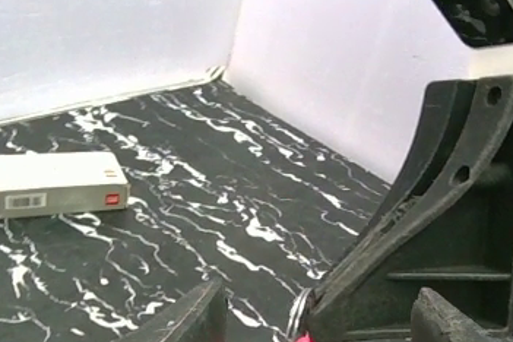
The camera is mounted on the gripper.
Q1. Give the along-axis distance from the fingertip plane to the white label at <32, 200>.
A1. 26.1 centimetres

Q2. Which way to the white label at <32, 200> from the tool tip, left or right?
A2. Left

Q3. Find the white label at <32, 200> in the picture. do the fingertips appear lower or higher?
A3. Lower

